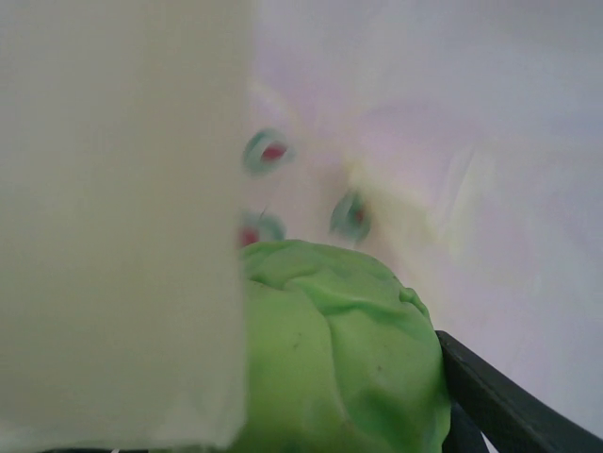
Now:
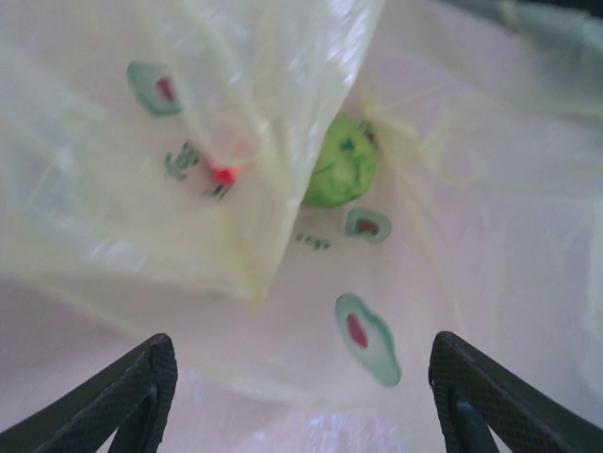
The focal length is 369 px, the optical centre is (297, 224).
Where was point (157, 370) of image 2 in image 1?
on the gripper
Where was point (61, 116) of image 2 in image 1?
out of view
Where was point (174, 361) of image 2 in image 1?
on the gripper
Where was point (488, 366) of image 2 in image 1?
on the gripper
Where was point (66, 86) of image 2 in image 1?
out of view
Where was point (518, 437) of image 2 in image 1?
on the gripper
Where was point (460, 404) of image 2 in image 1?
on the gripper
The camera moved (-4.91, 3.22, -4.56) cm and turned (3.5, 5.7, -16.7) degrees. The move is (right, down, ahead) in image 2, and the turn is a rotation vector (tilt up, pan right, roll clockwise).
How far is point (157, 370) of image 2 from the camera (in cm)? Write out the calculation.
Same point in image 1: it moves with the camera, so can't triangulate
Depth by eye ≈ 8.7 cm
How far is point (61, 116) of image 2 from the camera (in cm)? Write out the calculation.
Same point in image 1: out of view, so can't triangulate
Depth by eye ≈ 22.5 cm
